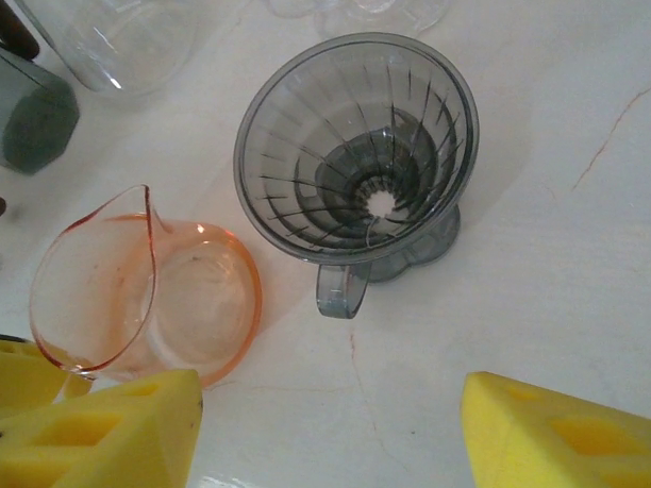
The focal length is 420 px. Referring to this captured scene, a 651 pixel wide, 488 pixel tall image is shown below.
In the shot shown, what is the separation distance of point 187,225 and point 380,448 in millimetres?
185

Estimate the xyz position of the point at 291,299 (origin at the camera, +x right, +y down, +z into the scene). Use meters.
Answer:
(-0.020, 0.033, 0.252)

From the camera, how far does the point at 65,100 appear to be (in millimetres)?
345

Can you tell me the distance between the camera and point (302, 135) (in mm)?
208

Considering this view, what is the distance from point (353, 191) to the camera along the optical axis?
23.8cm

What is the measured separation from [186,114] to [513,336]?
0.872ft

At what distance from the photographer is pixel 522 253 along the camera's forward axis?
0.715 ft

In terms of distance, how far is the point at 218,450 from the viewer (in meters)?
0.244

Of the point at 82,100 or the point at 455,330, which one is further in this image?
the point at 82,100

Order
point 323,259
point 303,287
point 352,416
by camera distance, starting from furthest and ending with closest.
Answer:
point 303,287, point 352,416, point 323,259

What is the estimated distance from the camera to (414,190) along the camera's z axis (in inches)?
8.57

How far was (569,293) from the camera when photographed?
207mm

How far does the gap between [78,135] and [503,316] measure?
0.347m

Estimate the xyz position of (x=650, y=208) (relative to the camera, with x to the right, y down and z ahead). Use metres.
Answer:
(0.161, -0.017, 0.205)

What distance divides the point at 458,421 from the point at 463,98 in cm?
15.4

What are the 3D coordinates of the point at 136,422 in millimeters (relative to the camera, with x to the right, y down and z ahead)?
(-30, 29, 67)

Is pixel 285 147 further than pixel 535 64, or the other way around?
pixel 535 64

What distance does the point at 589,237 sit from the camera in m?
0.210

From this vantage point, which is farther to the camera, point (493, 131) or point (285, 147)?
point (493, 131)

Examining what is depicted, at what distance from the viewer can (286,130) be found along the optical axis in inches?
7.94

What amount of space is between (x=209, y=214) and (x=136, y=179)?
2.91 inches

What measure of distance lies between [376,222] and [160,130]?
188mm

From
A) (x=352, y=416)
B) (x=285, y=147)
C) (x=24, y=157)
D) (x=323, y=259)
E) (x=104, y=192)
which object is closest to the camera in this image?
(x=323, y=259)
